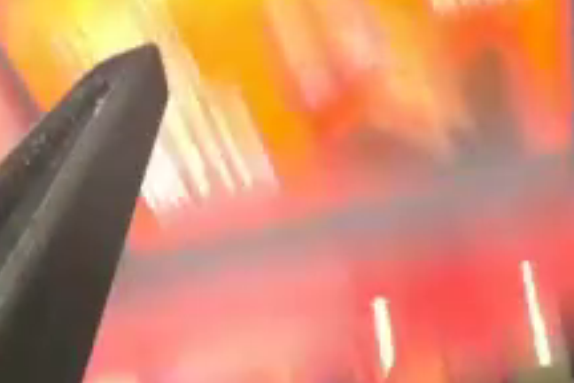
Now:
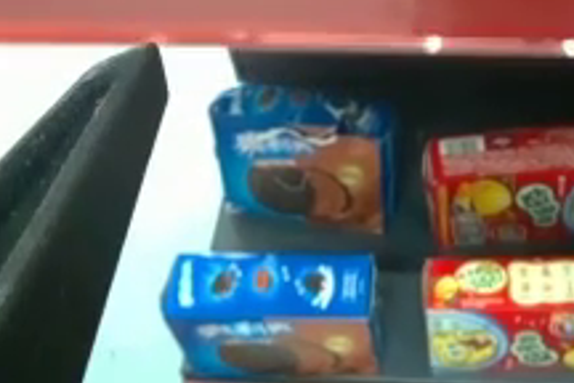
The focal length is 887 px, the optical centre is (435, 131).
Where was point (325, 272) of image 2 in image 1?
out of view
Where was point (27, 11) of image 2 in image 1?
out of view
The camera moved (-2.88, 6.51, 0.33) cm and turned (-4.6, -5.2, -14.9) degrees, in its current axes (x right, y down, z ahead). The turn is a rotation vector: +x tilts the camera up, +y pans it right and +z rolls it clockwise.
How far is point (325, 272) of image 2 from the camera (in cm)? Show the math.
In image 1: out of view, so can't triangulate
Estimated depth: about 56.8 cm
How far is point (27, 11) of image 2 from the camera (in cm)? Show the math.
In image 1: out of view, so can't triangulate
Estimated depth: about 30.8 cm
